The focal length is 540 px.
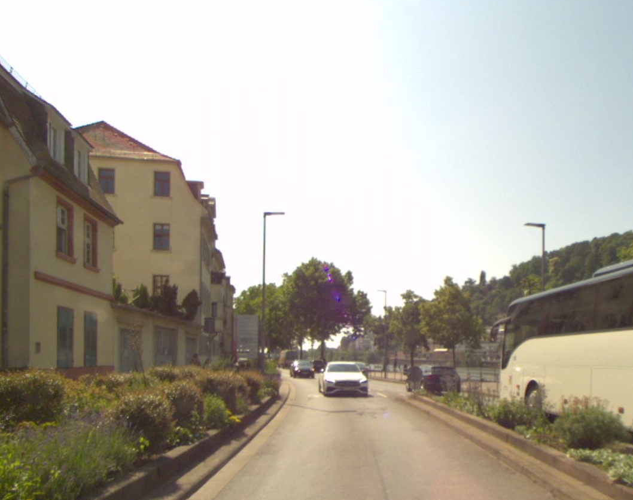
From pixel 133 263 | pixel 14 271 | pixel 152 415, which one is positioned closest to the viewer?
pixel 152 415

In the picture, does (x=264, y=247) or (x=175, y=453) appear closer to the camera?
(x=175, y=453)

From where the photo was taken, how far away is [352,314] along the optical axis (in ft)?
236

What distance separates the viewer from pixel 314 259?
252ft

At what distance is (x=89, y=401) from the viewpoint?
8.51m

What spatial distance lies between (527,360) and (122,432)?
36.4 feet

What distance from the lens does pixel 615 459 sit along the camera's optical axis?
705cm

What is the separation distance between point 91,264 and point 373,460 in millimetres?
16937

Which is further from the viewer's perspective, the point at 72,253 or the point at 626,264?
the point at 72,253

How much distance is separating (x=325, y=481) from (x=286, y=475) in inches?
29.9

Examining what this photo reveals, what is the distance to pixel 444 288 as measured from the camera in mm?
41438

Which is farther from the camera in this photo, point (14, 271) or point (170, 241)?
point (170, 241)

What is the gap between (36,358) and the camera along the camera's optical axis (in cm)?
1675

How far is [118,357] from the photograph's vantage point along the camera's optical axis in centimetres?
2366

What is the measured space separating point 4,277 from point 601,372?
16.0 meters

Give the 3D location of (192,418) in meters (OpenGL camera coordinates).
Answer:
(-1.89, -2.63, -8.35)

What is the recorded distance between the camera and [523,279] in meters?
29.5

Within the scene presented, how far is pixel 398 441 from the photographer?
10179mm

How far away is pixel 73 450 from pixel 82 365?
1625 centimetres

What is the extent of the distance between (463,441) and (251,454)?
3.89 m

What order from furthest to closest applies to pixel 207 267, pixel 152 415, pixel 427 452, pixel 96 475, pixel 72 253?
1. pixel 207 267
2. pixel 72 253
3. pixel 427 452
4. pixel 152 415
5. pixel 96 475

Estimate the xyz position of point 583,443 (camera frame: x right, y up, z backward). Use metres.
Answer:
(3.61, -2.56, -6.67)

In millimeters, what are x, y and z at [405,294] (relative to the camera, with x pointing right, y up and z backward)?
(9110, -4528, -54147)
